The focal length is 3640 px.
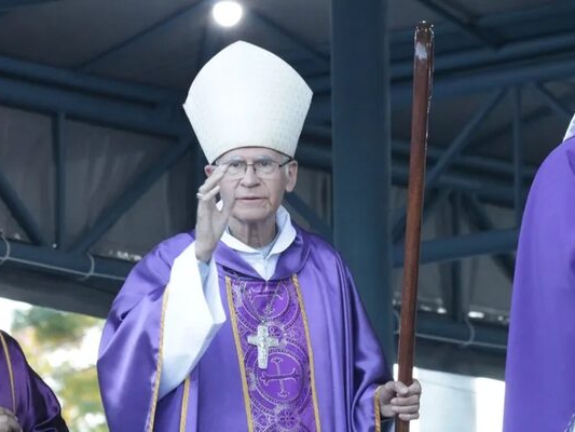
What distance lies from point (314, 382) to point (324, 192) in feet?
46.5

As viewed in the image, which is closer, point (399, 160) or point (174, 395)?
point (174, 395)

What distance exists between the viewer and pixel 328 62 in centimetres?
2097

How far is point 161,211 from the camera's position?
907 inches

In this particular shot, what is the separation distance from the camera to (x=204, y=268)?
9.39 m

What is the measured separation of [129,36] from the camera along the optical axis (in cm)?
2080

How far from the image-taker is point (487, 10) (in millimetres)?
20162

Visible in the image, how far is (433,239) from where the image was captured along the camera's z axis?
22.6 metres

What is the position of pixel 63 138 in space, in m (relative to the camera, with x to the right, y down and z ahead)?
(-1.34, -0.46, 21.75)

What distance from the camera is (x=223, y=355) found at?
9843 mm

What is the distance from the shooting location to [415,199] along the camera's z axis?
877 centimetres

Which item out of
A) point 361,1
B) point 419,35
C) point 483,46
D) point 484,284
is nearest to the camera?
point 419,35

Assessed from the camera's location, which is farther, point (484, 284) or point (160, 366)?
point (484, 284)

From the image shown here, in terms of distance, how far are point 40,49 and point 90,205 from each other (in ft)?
5.30

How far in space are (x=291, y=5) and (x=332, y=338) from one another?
10049 millimetres

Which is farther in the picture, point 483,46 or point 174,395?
point 483,46

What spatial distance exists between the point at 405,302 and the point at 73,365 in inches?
1233

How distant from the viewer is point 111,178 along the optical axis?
22.6 metres

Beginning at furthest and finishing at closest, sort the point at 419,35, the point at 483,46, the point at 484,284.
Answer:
the point at 484,284 > the point at 483,46 > the point at 419,35

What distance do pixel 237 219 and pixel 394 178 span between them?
14489mm

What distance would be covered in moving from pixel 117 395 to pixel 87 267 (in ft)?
40.0

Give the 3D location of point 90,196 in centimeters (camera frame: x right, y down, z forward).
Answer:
(-121, -12, 2228)

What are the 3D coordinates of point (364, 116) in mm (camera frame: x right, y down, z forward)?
(355, -462, 16856)
